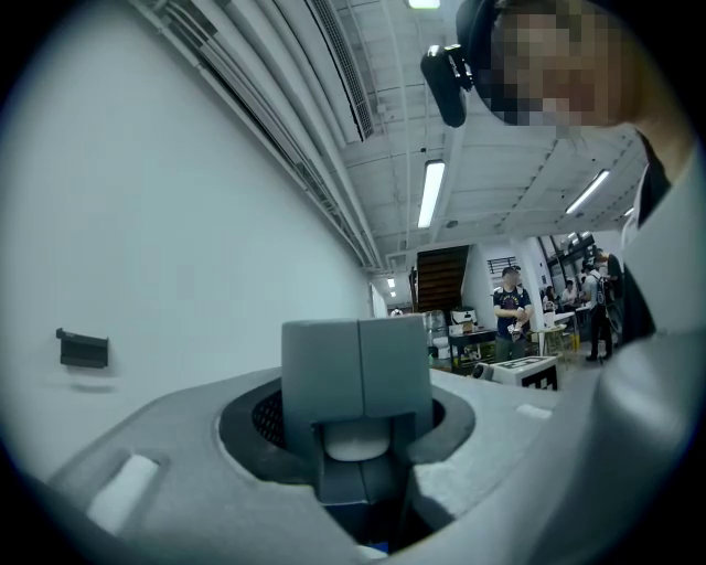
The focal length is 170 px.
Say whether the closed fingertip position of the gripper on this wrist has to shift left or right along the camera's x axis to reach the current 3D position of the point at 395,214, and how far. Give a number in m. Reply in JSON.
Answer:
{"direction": "right", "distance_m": 0.774}

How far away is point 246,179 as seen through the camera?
93.3 centimetres

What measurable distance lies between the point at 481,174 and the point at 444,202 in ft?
2.199

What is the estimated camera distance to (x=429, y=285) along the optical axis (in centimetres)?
410.4

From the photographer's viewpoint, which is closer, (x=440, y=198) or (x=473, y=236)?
(x=440, y=198)

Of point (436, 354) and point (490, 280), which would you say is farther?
point (436, 354)

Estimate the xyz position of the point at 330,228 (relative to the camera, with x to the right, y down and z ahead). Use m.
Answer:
(-0.261, -0.735, 2.371)

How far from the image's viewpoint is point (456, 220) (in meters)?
2.349

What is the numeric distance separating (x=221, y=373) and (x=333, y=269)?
1.805 m

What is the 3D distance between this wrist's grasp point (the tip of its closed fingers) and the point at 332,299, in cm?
199.3

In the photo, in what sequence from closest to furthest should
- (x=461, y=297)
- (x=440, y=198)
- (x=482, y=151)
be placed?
(x=482, y=151)
(x=440, y=198)
(x=461, y=297)

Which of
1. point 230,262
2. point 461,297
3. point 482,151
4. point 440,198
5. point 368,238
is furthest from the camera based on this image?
point 461,297

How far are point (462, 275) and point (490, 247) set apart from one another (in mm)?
963

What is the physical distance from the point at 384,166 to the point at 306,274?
5.039ft

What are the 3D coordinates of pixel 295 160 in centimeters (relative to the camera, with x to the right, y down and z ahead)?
(-49.7, -111.4, 133.1)

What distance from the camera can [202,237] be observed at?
643 millimetres

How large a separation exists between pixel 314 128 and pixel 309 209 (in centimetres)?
89.6

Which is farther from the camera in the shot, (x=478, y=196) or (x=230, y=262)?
(x=478, y=196)

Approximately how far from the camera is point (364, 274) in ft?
13.720

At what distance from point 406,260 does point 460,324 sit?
6.375ft

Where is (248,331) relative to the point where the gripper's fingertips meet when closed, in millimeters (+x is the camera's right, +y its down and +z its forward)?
(-574, 247, 735)

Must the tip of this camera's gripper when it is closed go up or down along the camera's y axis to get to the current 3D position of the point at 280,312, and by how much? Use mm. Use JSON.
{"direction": "down", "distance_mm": 190}

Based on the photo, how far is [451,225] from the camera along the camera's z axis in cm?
233.5

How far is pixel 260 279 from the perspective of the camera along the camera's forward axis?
1.010 meters

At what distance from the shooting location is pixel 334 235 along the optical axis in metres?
2.498

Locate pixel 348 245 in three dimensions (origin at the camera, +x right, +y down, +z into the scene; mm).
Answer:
(-4, -638, 3114)

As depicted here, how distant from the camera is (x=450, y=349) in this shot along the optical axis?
252.3cm
